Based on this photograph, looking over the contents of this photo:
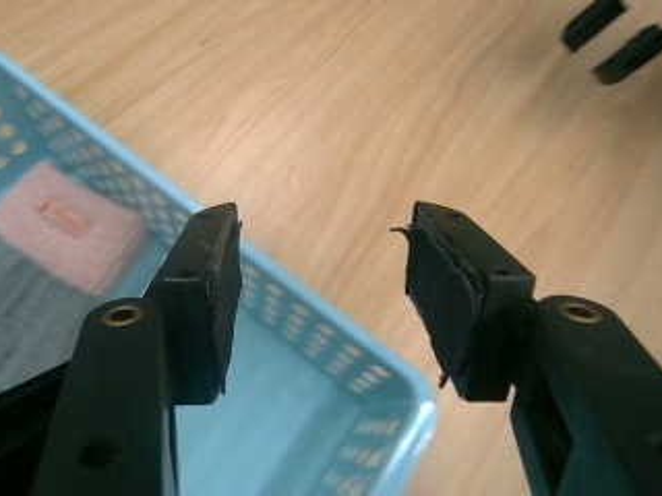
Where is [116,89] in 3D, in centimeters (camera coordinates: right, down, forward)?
(-16.4, -12.1, 32.9)

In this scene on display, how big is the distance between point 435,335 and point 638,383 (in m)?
0.040

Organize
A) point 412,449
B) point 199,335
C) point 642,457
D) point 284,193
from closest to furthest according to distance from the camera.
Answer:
point 642,457
point 199,335
point 412,449
point 284,193

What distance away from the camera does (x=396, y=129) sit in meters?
0.353

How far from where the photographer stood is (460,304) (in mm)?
86

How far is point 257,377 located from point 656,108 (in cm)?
40.3

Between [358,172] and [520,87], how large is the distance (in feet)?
0.571

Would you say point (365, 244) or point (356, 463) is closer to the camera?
point (356, 463)

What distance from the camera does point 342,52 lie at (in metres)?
0.381

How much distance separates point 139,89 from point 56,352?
203 mm

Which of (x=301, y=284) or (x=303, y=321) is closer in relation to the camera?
(x=301, y=284)

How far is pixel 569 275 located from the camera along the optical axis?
0.318 meters

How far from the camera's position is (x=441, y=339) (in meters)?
0.094

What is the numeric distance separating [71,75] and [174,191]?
19.9 centimetres

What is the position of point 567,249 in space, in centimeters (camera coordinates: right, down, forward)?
(16.5, 0.1, 32.7)

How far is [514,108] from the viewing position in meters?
0.381

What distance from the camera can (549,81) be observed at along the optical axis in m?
0.402

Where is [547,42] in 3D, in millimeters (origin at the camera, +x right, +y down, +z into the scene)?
(197, -189, 425)

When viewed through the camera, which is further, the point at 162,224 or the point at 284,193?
the point at 284,193

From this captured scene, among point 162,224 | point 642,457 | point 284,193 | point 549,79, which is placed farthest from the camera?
point 549,79

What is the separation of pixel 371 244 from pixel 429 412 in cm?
13.6

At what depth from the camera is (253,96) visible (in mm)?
347

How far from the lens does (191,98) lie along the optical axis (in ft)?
1.103
